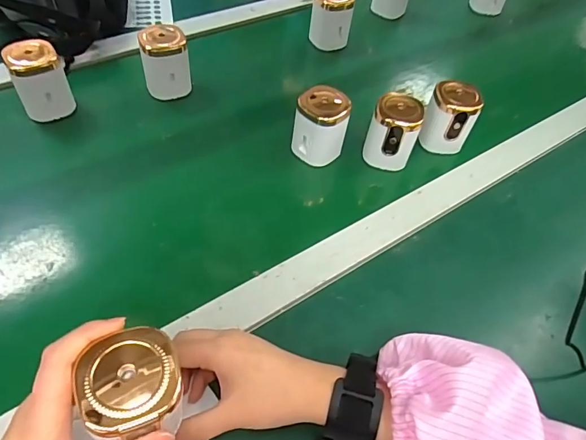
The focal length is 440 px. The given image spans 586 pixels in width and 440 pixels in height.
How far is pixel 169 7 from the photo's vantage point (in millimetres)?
709

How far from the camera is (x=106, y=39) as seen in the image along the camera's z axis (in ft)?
2.080

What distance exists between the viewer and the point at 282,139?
23.68 inches

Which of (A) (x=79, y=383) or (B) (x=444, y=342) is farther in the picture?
(B) (x=444, y=342)

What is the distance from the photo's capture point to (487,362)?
0.298 metres

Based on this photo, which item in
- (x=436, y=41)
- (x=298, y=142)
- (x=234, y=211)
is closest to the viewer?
(x=298, y=142)

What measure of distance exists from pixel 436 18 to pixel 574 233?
0.496 meters

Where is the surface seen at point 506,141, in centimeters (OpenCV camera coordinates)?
(27.7, -10.1, 56.9)

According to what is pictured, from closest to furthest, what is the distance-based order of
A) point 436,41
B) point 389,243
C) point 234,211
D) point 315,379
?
point 315,379
point 389,243
point 234,211
point 436,41

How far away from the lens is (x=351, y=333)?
15.73 inches

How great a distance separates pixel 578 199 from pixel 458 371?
1.170ft

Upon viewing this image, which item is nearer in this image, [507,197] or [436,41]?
[507,197]

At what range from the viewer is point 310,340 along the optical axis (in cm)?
39.2

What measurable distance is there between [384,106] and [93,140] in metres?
0.349

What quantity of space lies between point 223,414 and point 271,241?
1.000 feet

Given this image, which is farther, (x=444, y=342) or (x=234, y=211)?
(x=234, y=211)

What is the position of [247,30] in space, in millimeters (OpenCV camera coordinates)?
(-73, -302, 703)

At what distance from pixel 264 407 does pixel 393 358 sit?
112 mm

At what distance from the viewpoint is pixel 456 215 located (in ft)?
1.619

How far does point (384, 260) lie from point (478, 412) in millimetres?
189

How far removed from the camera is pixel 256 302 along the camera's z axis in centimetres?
40.1

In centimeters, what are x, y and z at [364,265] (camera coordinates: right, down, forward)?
(7.1, 4.5, 43.6)

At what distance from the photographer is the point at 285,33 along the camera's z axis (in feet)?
2.349
